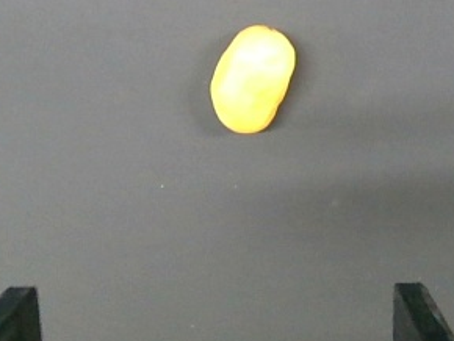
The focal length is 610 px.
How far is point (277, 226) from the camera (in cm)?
55.8
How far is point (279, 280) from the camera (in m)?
0.568
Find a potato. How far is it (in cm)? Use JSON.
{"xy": [254, 72], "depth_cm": 48.4}
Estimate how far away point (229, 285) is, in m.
0.569
